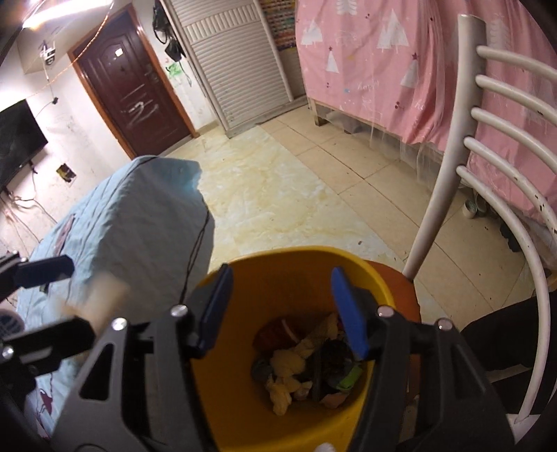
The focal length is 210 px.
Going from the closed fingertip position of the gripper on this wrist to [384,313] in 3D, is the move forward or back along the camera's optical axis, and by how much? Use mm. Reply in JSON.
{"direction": "back", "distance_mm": 59}

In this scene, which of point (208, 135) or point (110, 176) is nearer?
point (110, 176)

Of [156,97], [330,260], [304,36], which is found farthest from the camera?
[156,97]

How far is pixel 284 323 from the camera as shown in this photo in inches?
12.53

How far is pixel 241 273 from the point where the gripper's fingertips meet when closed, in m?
0.116

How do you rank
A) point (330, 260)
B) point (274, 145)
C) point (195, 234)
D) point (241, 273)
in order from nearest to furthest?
point (330, 260), point (241, 273), point (195, 234), point (274, 145)

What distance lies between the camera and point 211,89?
5.161ft

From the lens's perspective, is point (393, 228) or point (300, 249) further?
point (393, 228)

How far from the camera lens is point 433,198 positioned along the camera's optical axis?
9.17 inches

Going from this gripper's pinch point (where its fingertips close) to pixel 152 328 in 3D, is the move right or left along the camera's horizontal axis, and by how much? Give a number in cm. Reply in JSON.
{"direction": "left", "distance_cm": 5.2}

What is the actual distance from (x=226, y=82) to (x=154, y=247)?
1.895 m

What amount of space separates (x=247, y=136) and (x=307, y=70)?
0.855 meters

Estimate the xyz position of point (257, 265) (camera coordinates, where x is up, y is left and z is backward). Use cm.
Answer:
(-5.1, 2.8, -22.8)

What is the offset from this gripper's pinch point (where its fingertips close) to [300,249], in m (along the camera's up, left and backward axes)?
(0.007, -0.016, -0.077)

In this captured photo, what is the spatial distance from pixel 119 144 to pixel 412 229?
2931 millimetres

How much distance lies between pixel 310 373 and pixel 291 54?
2.301m

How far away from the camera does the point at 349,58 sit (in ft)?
2.941

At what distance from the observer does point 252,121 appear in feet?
6.395

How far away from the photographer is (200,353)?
0.199 feet

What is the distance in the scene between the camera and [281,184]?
1.292 m

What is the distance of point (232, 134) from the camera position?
77.16 inches

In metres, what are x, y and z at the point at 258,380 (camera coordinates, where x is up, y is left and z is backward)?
(-0.258, 0.038, -0.270)

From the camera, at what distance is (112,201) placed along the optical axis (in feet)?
0.590

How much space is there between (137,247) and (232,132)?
199.4 centimetres

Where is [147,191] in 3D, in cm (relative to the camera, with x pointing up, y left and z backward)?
(3.5, 16.9, -22.9)

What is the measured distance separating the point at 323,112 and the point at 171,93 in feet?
5.588

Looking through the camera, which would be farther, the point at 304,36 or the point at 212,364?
the point at 304,36
